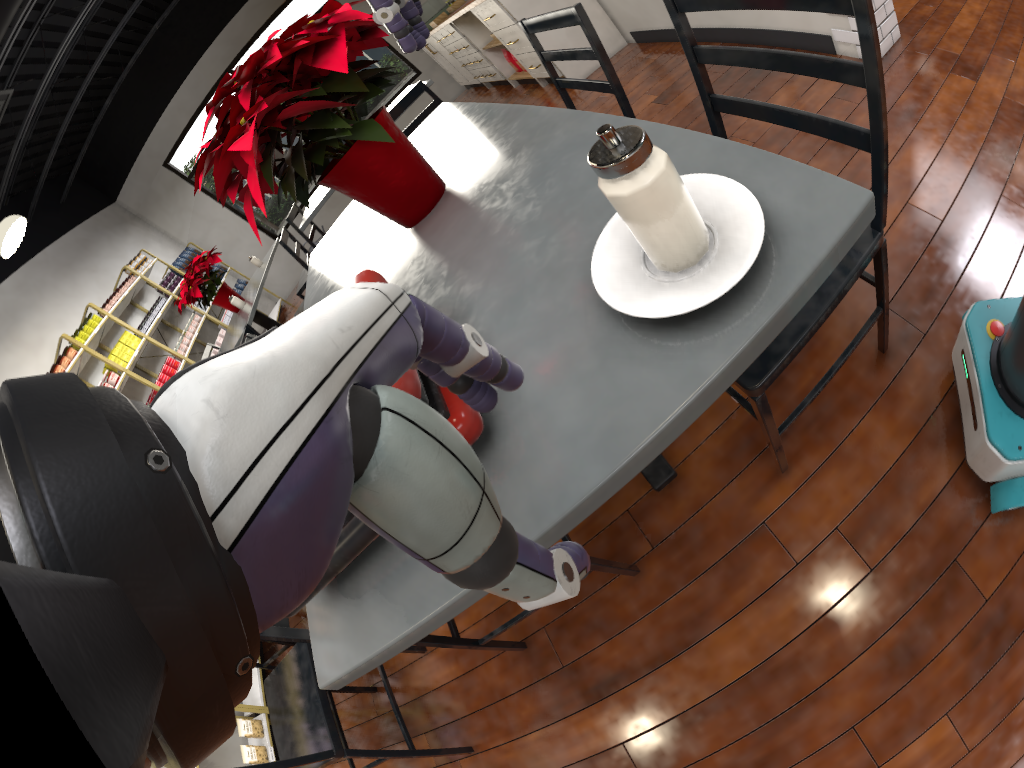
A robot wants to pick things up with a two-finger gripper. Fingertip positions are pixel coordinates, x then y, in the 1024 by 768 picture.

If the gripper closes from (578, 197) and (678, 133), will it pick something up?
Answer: Yes

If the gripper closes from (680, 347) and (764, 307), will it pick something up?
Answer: No

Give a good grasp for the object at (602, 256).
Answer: [[588, 190], [669, 140]]

